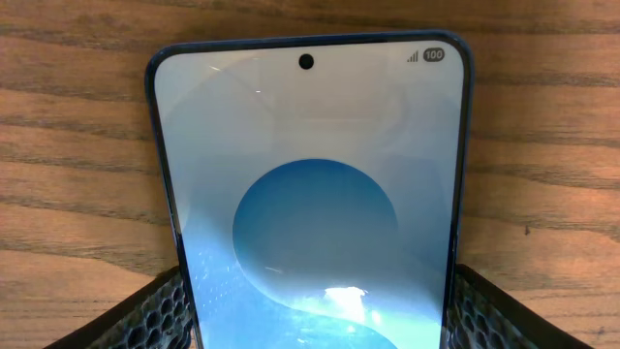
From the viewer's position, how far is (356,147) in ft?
0.239

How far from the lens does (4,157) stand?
0.084 meters

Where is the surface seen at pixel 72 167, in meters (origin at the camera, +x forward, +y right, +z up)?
(0.085, -0.066, 0.002)

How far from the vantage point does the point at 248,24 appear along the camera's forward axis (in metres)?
0.075

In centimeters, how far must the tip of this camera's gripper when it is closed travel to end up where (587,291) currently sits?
8.7

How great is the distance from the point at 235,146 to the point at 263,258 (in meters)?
0.030

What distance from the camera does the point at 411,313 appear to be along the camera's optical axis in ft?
0.285

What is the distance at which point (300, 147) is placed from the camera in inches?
2.88

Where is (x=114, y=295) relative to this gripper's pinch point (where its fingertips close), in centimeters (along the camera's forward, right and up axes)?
(0.2, -6.1, -0.4)

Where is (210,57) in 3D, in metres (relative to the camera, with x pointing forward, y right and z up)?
(0.068, -0.022, 0.025)

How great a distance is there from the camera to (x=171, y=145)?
7.4cm

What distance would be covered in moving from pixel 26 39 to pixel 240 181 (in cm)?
6.2

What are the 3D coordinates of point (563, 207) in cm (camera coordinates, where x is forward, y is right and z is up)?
(8.9, 7.2, -1.0)

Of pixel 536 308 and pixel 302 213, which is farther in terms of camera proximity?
pixel 536 308

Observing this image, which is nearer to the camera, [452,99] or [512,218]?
[452,99]

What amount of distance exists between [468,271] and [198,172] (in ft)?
0.249

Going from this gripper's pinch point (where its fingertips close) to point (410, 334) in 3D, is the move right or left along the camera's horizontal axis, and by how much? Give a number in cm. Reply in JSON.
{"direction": "right", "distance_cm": 2.9}

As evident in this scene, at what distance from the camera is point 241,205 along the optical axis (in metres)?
0.078

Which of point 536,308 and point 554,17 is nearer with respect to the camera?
point 554,17

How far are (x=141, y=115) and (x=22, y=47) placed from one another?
1.23 inches

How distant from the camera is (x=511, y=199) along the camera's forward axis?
0.089 m

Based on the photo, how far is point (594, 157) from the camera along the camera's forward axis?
0.085 meters

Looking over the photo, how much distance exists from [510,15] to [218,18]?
0.230 ft

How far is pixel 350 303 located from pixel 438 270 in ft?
0.083
